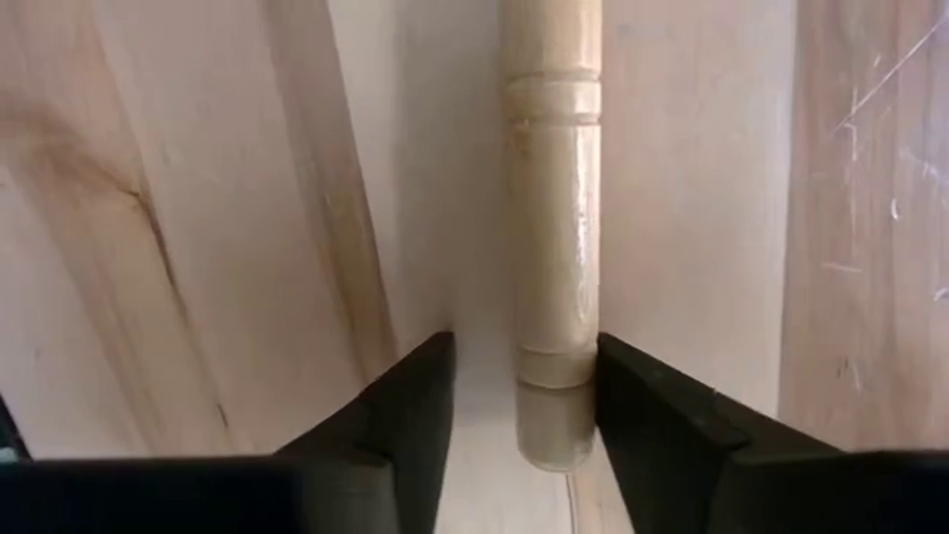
What is the up/down distance the TCP must travel in the tool frame to align with the wooden tool handle at pixel (x=552, y=223)? Answer: On the wrist cam picture, the wooden tool handle at pixel (x=552, y=223) is away from where the fingers aim, vertically, by 3.4 cm up.
